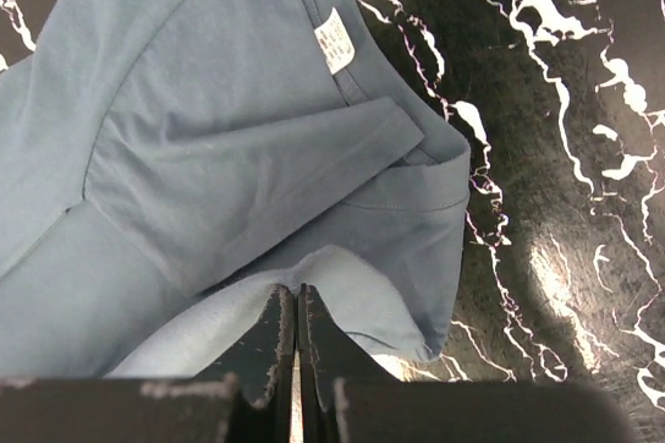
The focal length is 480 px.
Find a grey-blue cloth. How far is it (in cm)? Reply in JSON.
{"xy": [176, 146], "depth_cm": 31.9}
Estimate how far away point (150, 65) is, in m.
0.31
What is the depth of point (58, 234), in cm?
38.2
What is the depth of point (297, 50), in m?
0.28
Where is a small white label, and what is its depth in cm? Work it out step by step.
Position in the image: (336, 44)
Edges: (325, 22), (345, 66)
Apparent span = √((345 − 325)² + (66 − 22)²) = 48 px
Actual span ≈ 2.7 cm
Depth = focal length × actual span ÷ apparent span = 480 × 2.7 ÷ 48 = 27.0 cm
